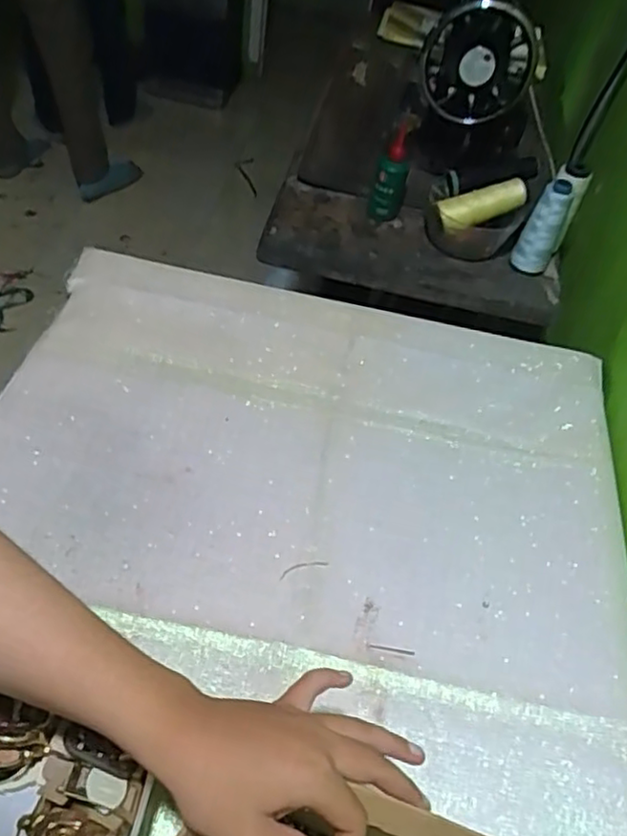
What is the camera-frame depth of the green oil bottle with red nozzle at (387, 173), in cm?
85.3
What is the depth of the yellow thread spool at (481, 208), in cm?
83.1
